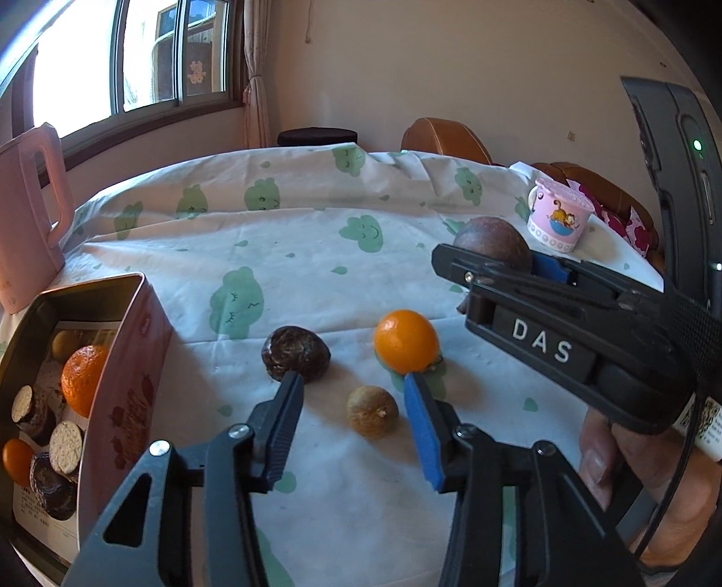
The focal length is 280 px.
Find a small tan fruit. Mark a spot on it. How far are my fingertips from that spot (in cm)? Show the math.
Where the fingertips would meet: at (352, 380), depth ≈ 13.1 cm
Small tan fruit: at (372, 409), depth ≈ 12.1 cm
Forward = object depth - fingertip depth = 12.1 - 13.1 = -1.0 cm
Right of the fingertips ≈ 0.9 cm
Down from the fingertips ≈ 1.2 cm
Distance = √(forward² + right² + down²) = √((-1.0)² + 0.9² + 1.2²) = 1.8 cm
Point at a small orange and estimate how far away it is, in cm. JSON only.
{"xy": [405, 340], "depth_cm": 14.8}
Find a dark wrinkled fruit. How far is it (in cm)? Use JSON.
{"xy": [295, 353], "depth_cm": 14.0}
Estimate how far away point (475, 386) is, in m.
0.16
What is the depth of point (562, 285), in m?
0.08
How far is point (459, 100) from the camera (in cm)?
171.9
